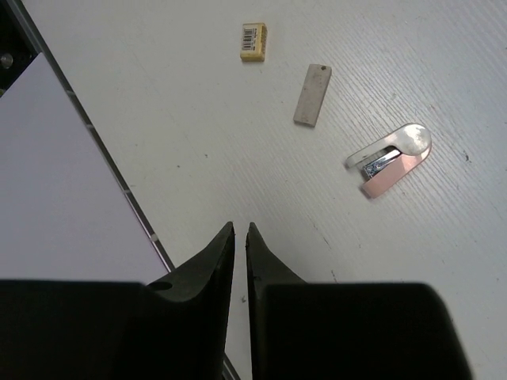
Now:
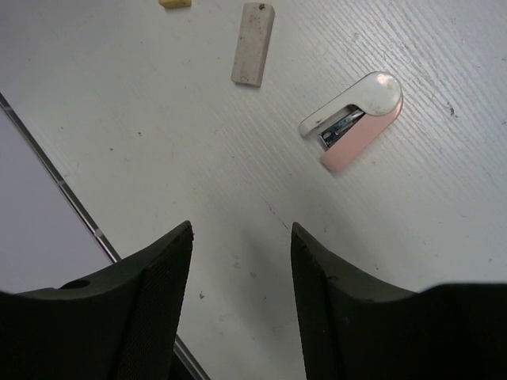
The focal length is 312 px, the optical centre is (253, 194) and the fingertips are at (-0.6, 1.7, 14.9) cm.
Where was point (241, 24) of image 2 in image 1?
[305, 79]
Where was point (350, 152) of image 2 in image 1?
[386, 183]
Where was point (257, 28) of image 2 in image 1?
[318, 82]
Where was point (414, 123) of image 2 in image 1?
[437, 165]
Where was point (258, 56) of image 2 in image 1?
[317, 103]
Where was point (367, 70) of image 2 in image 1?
[401, 121]
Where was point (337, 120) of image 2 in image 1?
[377, 157]
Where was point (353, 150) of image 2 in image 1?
[389, 182]
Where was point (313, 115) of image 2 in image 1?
[360, 152]
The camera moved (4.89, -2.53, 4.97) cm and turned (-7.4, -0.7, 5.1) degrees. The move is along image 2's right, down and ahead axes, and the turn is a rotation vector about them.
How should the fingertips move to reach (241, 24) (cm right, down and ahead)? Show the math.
Same point in image 1: (305, 79)
Lens distortion: small
Corrected for the turn = (305, 79) rotated by (7.4, 0.7, -5.1) degrees = (299, 26)
Disparity in x = 299 - 241 = 58 px
Pixels from centre = 299 - 253 = 46 px
Depth = (focal length * move right - pixels from centre * move ahead) / disparity = (312 * 4.89 - 46 * 4.97) / 58 = (1525.68 - 228.62) / 58 = 1297.06 / 58 = 22.4 cm
Right of the camera = (x - centre x) * depth / focal length = (241 - 253) * 22.4 / 312 = -0.9 cm
Down from the camera = (y - centre y) * depth / focal length = (24 - 194) * 22.4 / 312 = -12.2 cm
Offset = (right, down, depth) - fingertips = (-0.9, -12.2, 22.4) - (-0.6, 1.7, 14.9) = (-0.3, -13.9, 7.5) cm
Would closing now pinch that exact spot? no
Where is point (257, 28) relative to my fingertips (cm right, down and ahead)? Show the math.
Same point in image 1: (318, 82)
Lens distortion: small
Corrected for the turn = (318, 82) rotated by (7.4, 0.7, -5.1) degrees = (313, 28)
Disparity in x = 313 - 257 = 56 px
Pixels from centre = 313 - 253 = 60 px
Depth = (focal length * move right - pixels from centre * move ahead) / disparity = (312 * 4.89 - 60 * 4.97) / 56 = (1525.68 - 298.2) / 56 = 1227.48 / 56 = 21.9 cm
Right of the camera: about 0.3 cm
Down from the camera: about -11.8 cm
Offset = (right, down, depth) - fingertips = (0.3, -11.8, 21.9) - (-0.6, 1.7, 14.9) = (0.9, -13.5, 7.0) cm
Would closing now pinch that exact spot? no
